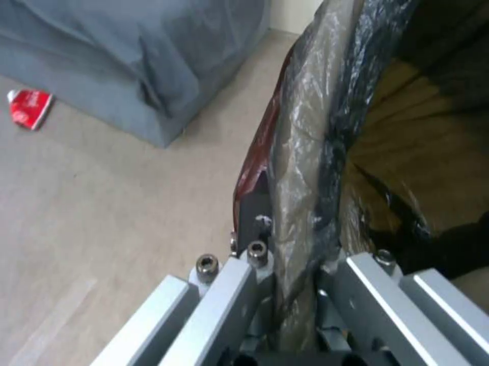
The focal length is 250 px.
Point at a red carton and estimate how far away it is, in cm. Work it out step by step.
Pixel: (29, 109)
Opposite edges: (17, 124), (34, 89)
Span in the image = √((34 − 17)² + (124 − 89)²) = 39 px
Physical span ≈ 13.1 cm
Depth = focal length × physical span ÷ span in the image = 250 × 13.1 ÷ 39 = 84.0 cm
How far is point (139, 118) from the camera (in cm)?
73.5
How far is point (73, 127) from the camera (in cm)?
83.8
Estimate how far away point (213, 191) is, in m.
0.659
